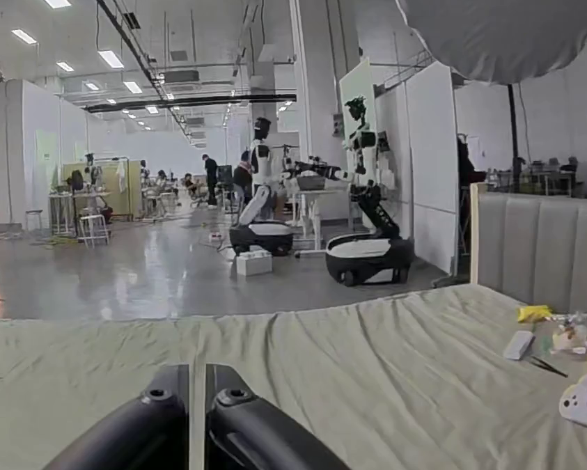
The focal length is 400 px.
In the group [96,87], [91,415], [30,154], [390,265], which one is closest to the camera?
[91,415]

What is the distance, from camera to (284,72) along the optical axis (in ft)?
25.799

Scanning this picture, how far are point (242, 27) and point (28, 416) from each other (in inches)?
338.33

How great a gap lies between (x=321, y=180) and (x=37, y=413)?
4.047 meters

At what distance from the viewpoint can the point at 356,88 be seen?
14.911ft

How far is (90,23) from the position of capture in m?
6.253

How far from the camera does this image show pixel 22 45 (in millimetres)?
6096

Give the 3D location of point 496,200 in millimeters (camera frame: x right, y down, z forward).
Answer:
(748, -108, 1350)

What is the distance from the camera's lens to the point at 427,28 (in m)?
1.350

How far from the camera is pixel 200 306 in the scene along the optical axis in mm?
2976

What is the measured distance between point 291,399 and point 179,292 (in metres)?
2.687

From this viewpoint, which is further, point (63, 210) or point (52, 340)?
point (63, 210)

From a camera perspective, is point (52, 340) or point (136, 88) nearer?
point (52, 340)

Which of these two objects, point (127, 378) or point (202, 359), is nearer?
point (127, 378)

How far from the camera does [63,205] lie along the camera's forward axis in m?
6.035

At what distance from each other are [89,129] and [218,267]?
4847mm

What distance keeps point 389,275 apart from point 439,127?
1273mm

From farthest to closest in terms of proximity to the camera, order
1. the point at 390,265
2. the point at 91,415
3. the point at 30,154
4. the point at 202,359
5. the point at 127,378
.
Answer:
1. the point at 30,154
2. the point at 390,265
3. the point at 202,359
4. the point at 127,378
5. the point at 91,415

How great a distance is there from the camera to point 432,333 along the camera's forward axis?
1105mm

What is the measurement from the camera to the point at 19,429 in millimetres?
571

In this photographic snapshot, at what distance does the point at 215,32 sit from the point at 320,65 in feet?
10.672

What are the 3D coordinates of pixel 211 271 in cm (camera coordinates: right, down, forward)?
(-82.5, 37.5, 396.9)

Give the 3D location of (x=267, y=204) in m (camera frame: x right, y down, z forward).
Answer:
(-0.301, -0.352, 4.569)
